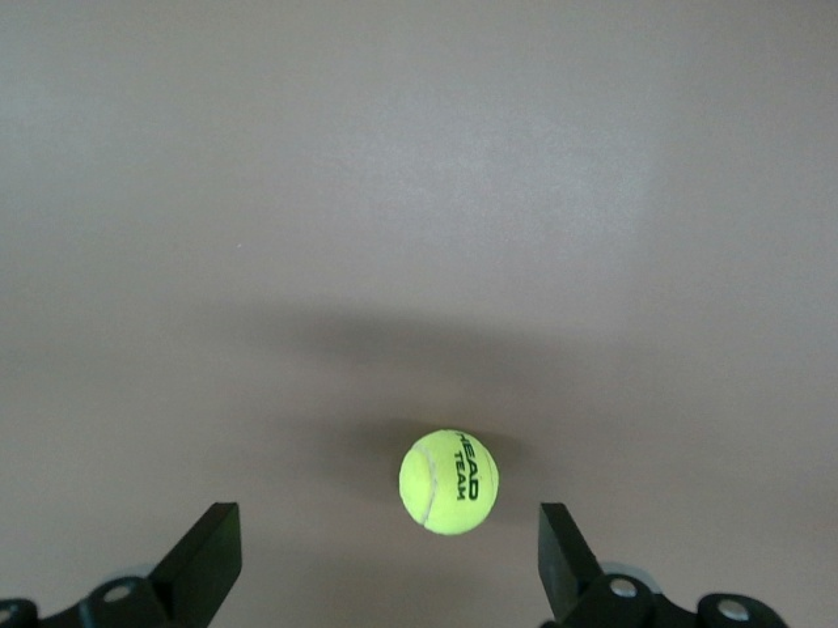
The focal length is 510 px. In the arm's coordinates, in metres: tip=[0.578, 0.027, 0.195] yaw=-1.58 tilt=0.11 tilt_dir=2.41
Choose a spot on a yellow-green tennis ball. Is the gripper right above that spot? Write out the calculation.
Yellow-green tennis ball: at (449, 471)
Going straight down, the gripper lands at: (428, 360)
Offset right in the image ≈ 0.016 m
Offset up in the image ≈ -0.057 m
Image right, in the arm's axes = (cos(yaw), sin(yaw)) = (cos(-1.58), sin(-1.58)) = (-0.009, -1.000)
Image up, in the arm's axes = (-sin(yaw), cos(yaw)) = (1.000, -0.009)
Move = offset right × image right + offset up × image up = 0.016 × (-0.009, -1.000) + (-0.057) × (1.000, -0.009) = (-0.057, -0.015) m
New position = tip + move = (0.578, 0.027) + (-0.057, -0.015) = (0.521, 0.012) m
Distance to move = √((-0.057)² + (-0.015)²) = 0.059 m
Lined up (within 0.02 m)? 0.059 ≥ 0.02, so no
